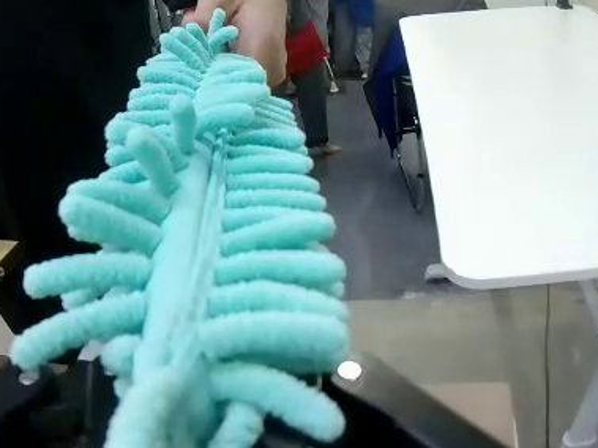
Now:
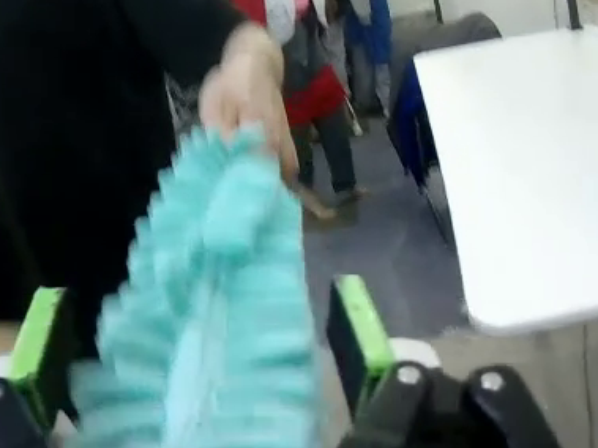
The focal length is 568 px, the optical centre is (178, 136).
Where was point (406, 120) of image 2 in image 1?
[384, 85]
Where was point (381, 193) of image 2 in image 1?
[353, 152]
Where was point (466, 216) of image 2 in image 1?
[443, 170]
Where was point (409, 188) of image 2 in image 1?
[382, 151]
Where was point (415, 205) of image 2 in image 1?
[387, 169]
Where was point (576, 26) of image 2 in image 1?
[566, 5]
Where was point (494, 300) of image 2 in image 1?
[469, 254]
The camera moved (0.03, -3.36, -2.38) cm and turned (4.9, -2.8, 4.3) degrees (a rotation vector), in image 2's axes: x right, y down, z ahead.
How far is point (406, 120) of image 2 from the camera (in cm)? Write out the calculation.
Same point in image 1: (384, 85)
Lens distortion: too large to triangulate
Depth by eye ~ 228.5 cm
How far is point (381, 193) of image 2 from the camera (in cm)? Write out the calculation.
Same point in image 1: (353, 152)
Lens distortion: too large to triangulate
Depth by eye ~ 250.6 cm
